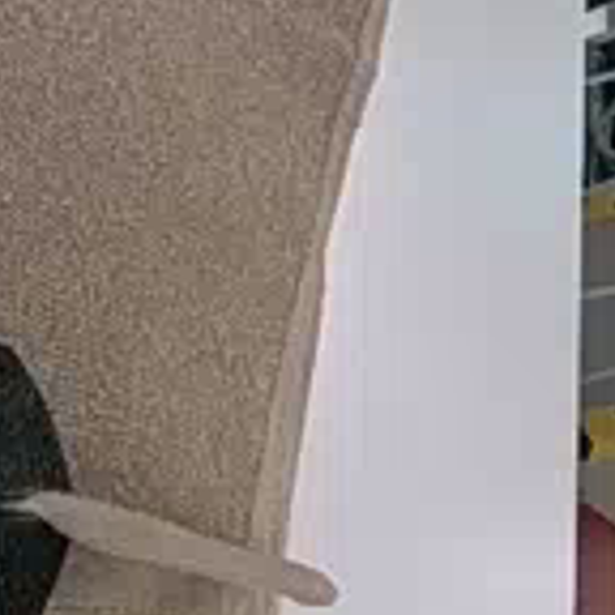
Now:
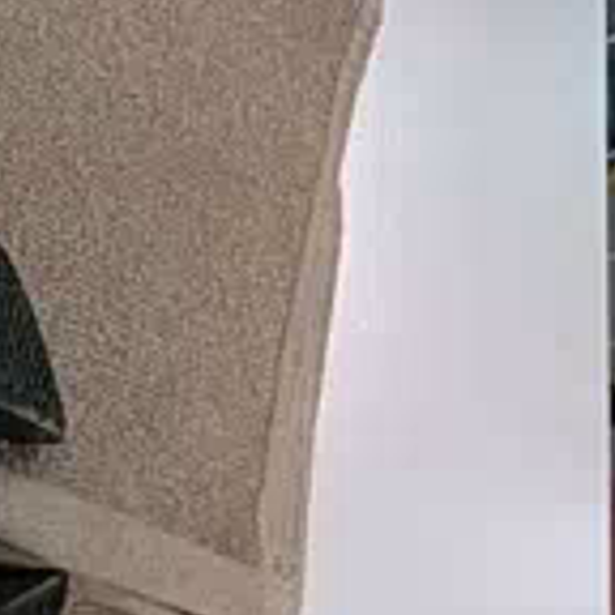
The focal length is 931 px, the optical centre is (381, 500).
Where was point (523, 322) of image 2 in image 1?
[497, 380]
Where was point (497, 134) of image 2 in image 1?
[477, 194]
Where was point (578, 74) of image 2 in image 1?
[557, 134]
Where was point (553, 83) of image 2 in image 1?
[532, 143]
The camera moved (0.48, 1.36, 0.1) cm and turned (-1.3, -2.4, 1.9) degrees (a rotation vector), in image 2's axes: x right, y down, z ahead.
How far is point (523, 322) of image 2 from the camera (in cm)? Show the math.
Same point in image 1: (497, 380)
Lens distortion: small
Corrected for the turn = (497, 380) rotated by (1.3, 2.4, -1.9) degrees = (533, 353)
Shift in y = 353 - 322 = 31 px
Pixels from centre = 353 - 500 = -147 px
Depth = (focal length * move down - pixels from centre * move ahead) / shift = (931 * 1.36 - (-147) * 0.1) / 31 = (1266.16 - (-14.7)) / 31 = 1280.86 / 31 = 41.3 cm
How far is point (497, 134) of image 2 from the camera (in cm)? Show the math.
Same point in image 1: (477, 194)
Lens distortion: small
Corrected for the turn = (477, 194) rotated by (1.3, 2.4, -1.9) degrees = (507, 165)
Shift in y = 165 - 134 = 31 px
Pixels from centre = 165 - 500 = -335 px
Depth = (focal length * move down - pixels from centre * move ahead) / shift = (931 * 1.36 - (-335) * 0.1) / 31 = (1266.16 - (-33.5)) / 31 = 1299.66 / 31 = 41.9 cm
